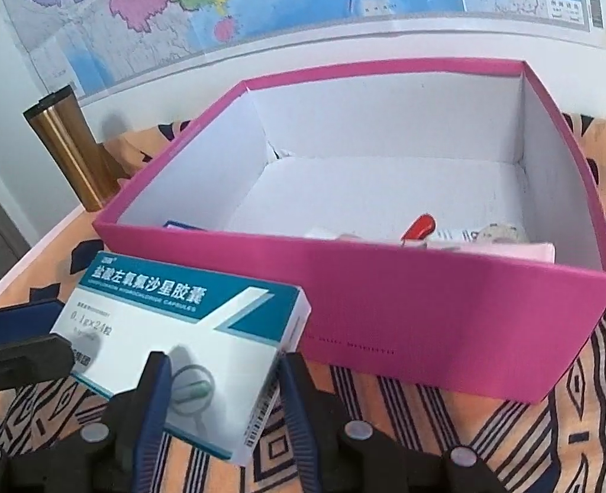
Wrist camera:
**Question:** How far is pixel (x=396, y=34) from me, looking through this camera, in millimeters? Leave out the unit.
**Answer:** 314

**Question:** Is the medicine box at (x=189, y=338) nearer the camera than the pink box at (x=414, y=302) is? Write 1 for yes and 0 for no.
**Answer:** 1

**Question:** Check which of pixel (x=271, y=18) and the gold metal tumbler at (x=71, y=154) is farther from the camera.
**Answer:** gold metal tumbler at (x=71, y=154)

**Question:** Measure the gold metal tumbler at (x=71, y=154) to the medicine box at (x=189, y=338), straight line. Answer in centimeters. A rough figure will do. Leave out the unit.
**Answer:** 46

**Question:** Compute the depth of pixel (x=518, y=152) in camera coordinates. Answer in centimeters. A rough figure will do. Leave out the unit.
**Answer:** 30

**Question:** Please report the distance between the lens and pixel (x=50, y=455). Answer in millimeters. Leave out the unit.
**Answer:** 53

